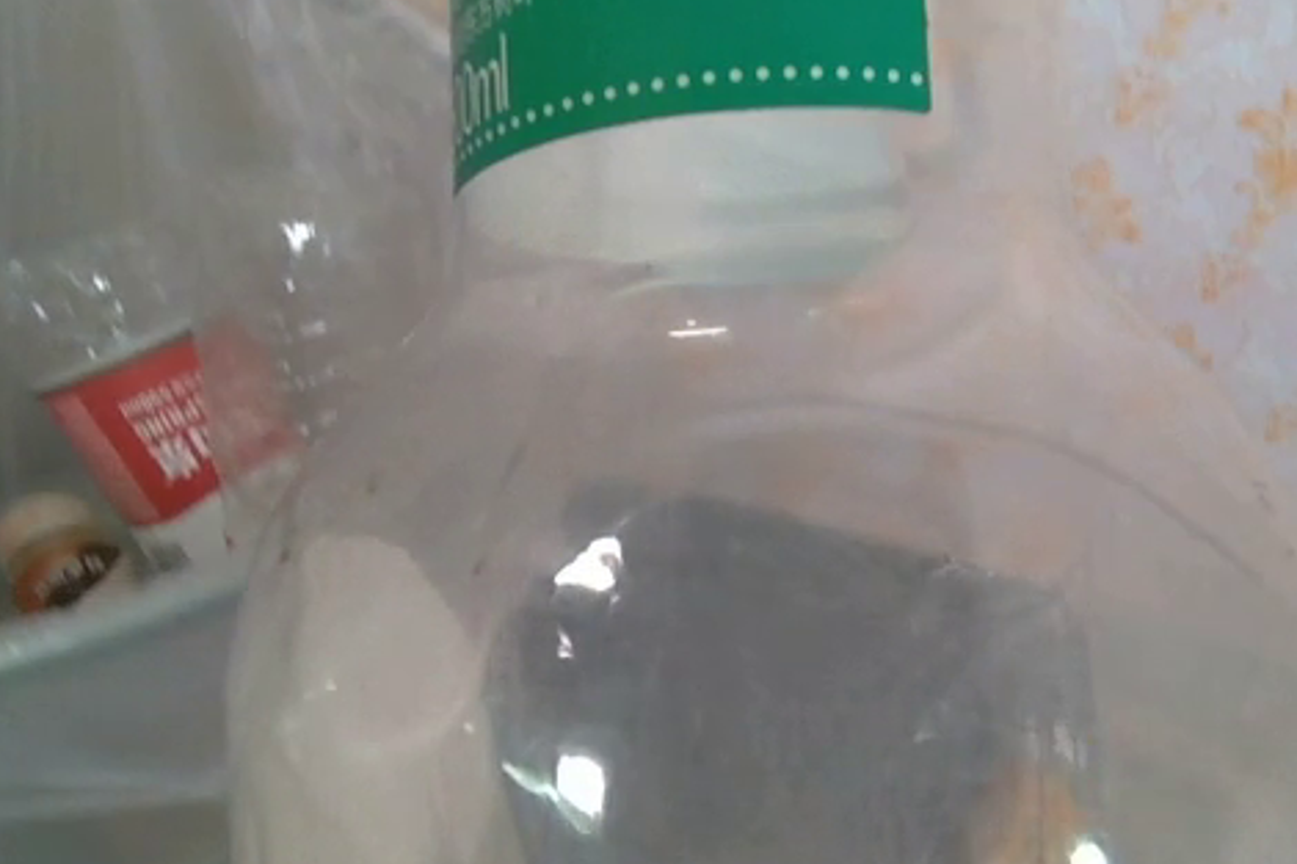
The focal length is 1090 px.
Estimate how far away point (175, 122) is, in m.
0.34
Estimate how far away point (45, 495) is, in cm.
38.2
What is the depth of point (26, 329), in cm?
34.4
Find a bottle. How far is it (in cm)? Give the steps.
Location: (89, 316)
Opposite edges: (77, 241), (136, 539)
Size in pixels = sqrt((136 - 77)^2 + (539 - 241)^2) = 304 px
Physical size: about 10.0 cm
Distance = focal length * physical size / size in pixels = 1090 * 10.0 / 304 = 35.9 cm
